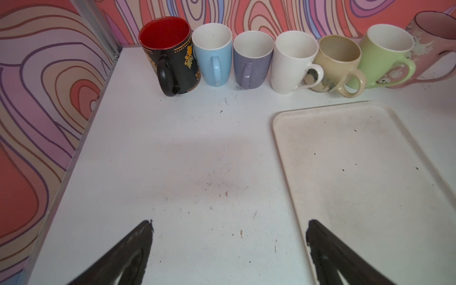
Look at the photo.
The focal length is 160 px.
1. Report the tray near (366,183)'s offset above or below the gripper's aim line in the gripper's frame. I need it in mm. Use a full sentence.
The up/down offset of the tray near (366,183) from the tool axis, in the gripper's own frame, is 107 mm down.
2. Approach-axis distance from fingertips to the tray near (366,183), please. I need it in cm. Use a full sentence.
Projected onto the approach axis, the distance from the fingertips to the tray near (366,183) comes to 16.0 cm.
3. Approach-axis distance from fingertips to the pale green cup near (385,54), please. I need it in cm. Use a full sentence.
Projected onto the approach axis, the distance from the fingertips to the pale green cup near (385,54) comes to 27.1 cm.
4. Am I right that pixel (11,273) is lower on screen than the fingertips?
Yep.
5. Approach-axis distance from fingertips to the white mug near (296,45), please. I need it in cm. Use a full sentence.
Projected onto the approach axis, the distance from the fingertips to the white mug near (296,45) comes to 31.7 cm.
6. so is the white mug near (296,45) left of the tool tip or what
nope
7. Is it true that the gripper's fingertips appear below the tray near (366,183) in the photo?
Yep.
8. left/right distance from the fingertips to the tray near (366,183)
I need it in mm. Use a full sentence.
The arm's lateral step to align the jaws with the tray near (366,183) is 251 mm to the right.
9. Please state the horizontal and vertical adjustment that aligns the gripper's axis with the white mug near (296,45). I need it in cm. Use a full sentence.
The sideways and vertical offset from the gripper's axis to the white mug near (296,45) is 14.6 cm to the right and 10.3 cm up.
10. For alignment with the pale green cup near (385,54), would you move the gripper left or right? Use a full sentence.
Relative to the end effector, the pale green cup near (385,54) falls on the right.
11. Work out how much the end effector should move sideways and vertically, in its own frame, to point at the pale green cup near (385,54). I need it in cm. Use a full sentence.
Aligning the claw with the pale green cup near (385,54) in the gripper's own frame takes 29.9 cm to the right and 8.9 cm up.
